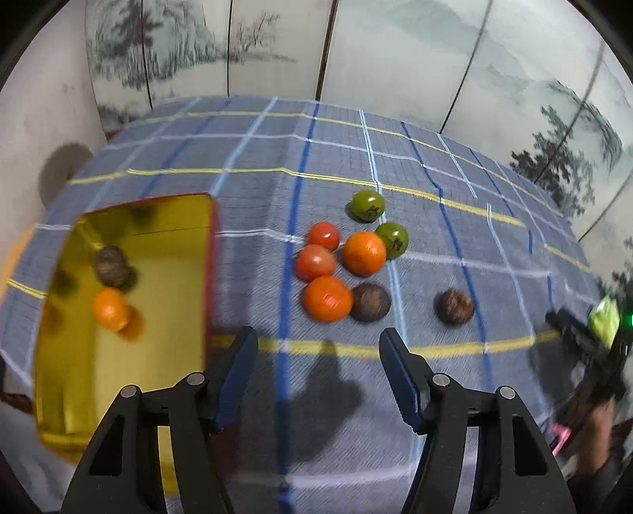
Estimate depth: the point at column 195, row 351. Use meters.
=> Roughly 0.168 m.
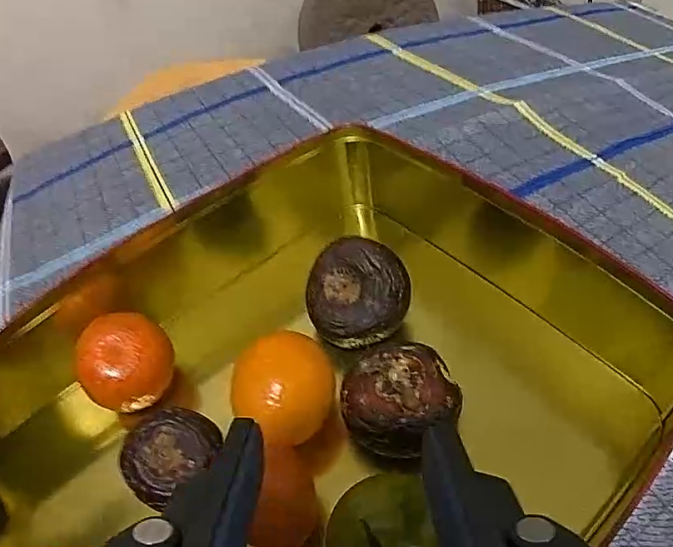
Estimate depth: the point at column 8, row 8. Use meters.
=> Roughly 1.063 m.
